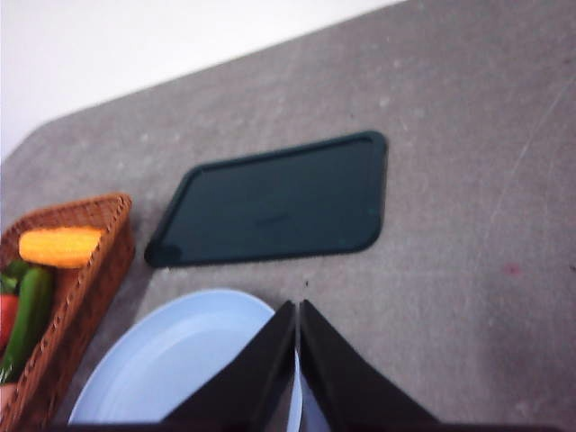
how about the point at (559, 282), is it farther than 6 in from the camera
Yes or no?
Yes.

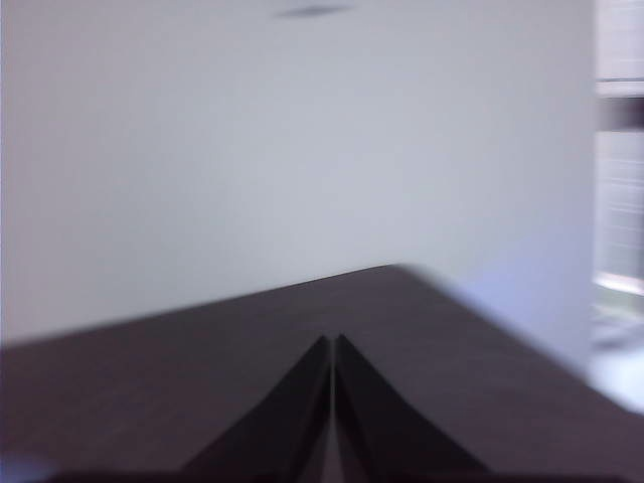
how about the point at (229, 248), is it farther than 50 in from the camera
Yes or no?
No.

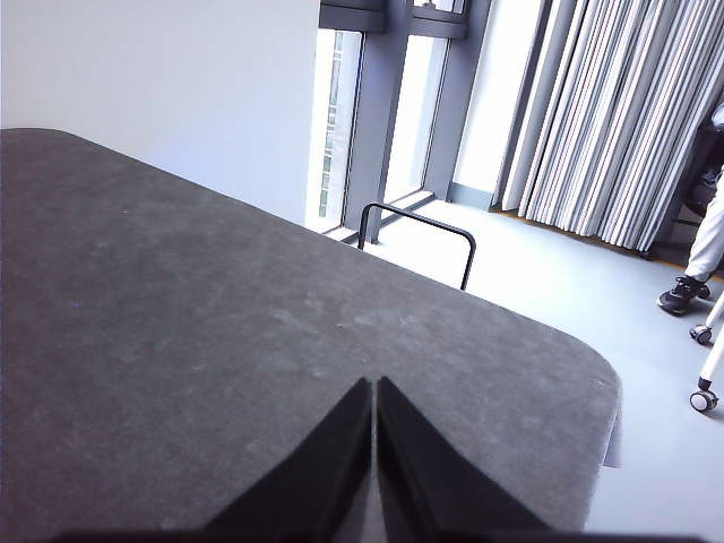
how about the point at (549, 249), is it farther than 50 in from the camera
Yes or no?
Yes.

